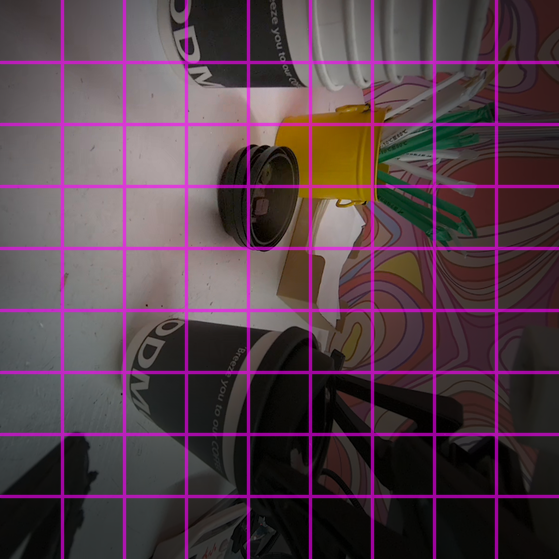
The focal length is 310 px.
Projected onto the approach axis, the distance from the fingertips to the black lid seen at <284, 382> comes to 2 in.
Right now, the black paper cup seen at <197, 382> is 3 in from the gripper tips.
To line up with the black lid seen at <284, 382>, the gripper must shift right.
